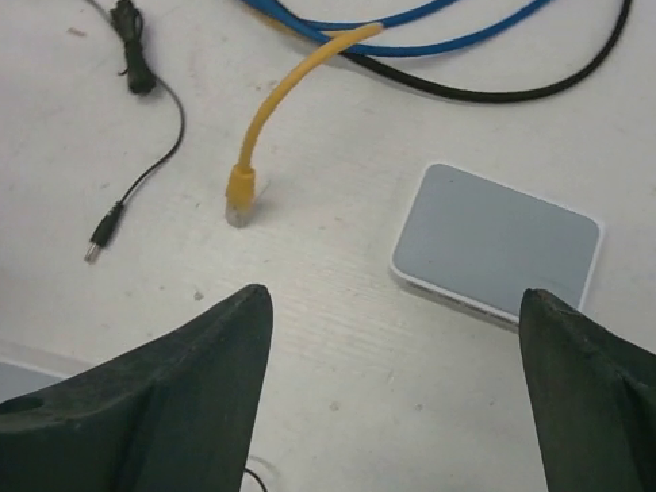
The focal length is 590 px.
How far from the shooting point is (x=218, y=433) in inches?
4.31

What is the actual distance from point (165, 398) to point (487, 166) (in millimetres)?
283

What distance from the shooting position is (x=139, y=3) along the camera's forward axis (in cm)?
38.0

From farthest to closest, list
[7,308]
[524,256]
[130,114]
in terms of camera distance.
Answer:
[130,114] > [7,308] > [524,256]

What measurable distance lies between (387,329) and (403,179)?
87 millimetres

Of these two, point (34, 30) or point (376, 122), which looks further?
point (34, 30)

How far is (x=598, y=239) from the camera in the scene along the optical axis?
29.7 cm

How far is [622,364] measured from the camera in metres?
0.086

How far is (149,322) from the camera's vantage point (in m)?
0.329

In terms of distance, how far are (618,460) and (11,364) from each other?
0.324 m

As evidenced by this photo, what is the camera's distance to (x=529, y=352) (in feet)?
0.427

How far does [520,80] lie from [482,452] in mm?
218

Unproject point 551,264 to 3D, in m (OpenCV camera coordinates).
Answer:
(0.117, 0.010, 0.295)

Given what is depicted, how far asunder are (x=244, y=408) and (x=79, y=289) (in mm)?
240

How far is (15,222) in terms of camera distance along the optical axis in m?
0.349

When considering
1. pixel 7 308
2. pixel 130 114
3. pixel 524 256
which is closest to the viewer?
pixel 524 256

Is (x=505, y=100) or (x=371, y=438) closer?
(x=371, y=438)

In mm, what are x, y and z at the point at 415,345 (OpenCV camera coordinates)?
(48, 53, 313)

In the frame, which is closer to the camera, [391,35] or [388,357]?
[388,357]

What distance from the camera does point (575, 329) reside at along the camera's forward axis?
103mm

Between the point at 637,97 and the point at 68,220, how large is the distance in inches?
13.52

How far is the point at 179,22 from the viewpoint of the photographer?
37.4cm

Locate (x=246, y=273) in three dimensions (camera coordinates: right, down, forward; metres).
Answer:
(-0.043, 0.015, 0.331)
